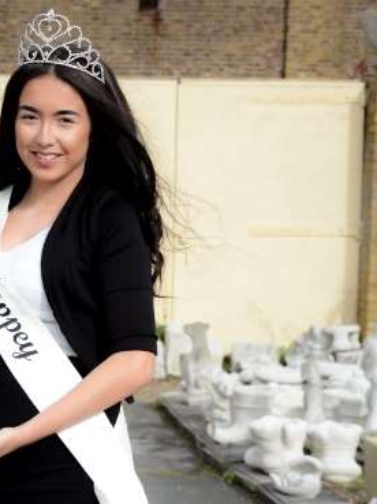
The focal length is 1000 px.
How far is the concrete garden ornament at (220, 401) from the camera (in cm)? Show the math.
Edges: (226, 371), (212, 437)
Actual size ≈ 38.0 cm
Apparent size = sqrt((226 - 212)^2 + (437 - 371)^2) = 67 px
Depth = focal length * actual size / apparent size = 1000 * 38.0 / 67 = 567.2 cm
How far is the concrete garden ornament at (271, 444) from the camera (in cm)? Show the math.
Edges: (244, 453), (304, 453)
Actual size ≈ 28.6 cm
Apparent size = 304 - 244 = 60 px
Depth = focal length * actual size / apparent size = 1000 * 28.6 / 60 = 476.7 cm
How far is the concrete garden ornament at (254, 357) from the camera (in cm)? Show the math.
Edges: (229, 358), (280, 353)
Actual size ≈ 36.6 cm
Apparent size = sqrt((280 - 229)^2 + (358 - 353)^2) = 51 px
Depth = focal length * actual size / apparent size = 1000 * 36.6 / 51 = 717.6 cm
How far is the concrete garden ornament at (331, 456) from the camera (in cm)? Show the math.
Edges: (335, 421), (336, 483)
Actual size ≈ 29.8 cm
Apparent size = sqrt((336 - 335)^2 + (483 - 421)^2) = 62 px
Depth = focal length * actual size / apparent size = 1000 * 29.8 / 62 = 480.6 cm
